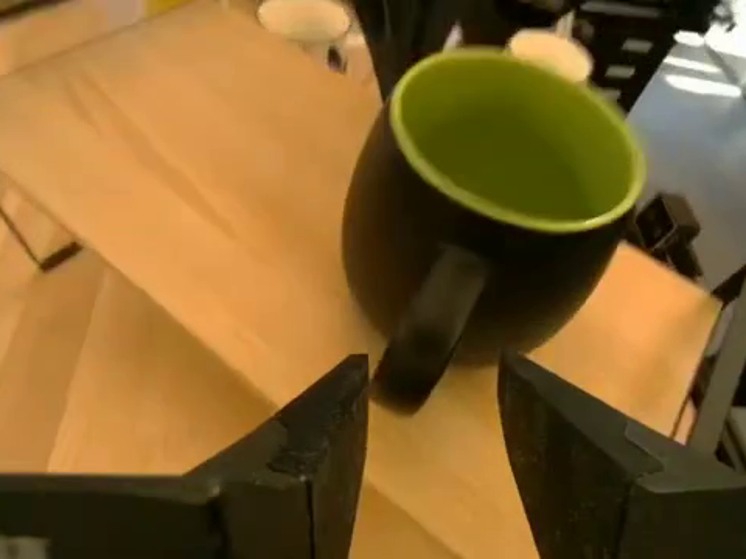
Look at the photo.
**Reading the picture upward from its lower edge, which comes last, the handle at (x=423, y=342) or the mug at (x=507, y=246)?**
the mug

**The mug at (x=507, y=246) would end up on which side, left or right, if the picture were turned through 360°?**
right

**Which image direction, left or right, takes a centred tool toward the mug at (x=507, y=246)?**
right

